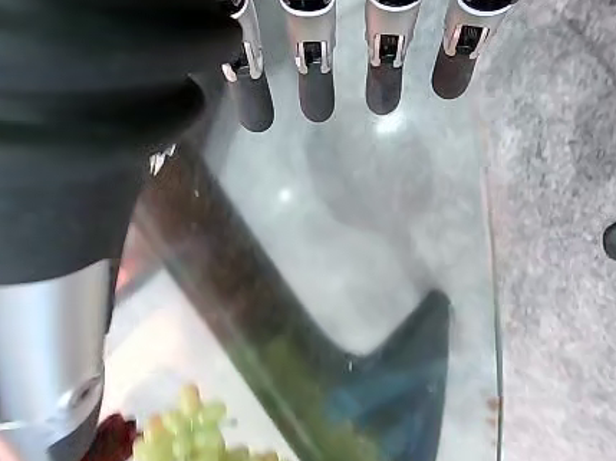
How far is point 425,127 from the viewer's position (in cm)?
62.4

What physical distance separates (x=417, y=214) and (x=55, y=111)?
0.683m

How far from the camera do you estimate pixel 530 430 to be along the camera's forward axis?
2.656ft

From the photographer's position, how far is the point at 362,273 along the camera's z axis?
2.650ft

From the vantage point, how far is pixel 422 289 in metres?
0.764

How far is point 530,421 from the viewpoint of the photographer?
0.800 metres

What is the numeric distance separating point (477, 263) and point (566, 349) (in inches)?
7.72

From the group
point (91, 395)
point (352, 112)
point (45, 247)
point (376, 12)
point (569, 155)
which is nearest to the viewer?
point (45, 247)

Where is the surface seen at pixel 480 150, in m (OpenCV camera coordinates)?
(0.237, -0.110, 0.605)

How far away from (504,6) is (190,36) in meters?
0.084

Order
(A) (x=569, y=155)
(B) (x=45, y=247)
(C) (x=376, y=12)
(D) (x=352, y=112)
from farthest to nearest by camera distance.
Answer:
(D) (x=352, y=112) → (A) (x=569, y=155) → (C) (x=376, y=12) → (B) (x=45, y=247)

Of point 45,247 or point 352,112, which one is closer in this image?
point 45,247

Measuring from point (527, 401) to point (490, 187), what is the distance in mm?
411

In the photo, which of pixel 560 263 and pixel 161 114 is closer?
pixel 161 114

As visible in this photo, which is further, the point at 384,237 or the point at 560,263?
the point at 384,237

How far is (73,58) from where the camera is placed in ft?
0.144

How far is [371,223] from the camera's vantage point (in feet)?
2.453

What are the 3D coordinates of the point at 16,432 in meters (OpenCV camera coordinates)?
(-0.040, 0.028, 0.067)

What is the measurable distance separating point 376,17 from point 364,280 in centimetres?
70.8

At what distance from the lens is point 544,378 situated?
2.430 ft

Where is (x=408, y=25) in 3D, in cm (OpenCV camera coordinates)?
(2.9, -5.9, 12.8)

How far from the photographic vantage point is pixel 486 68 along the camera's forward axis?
1.811 ft

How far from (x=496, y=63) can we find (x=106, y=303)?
588 millimetres
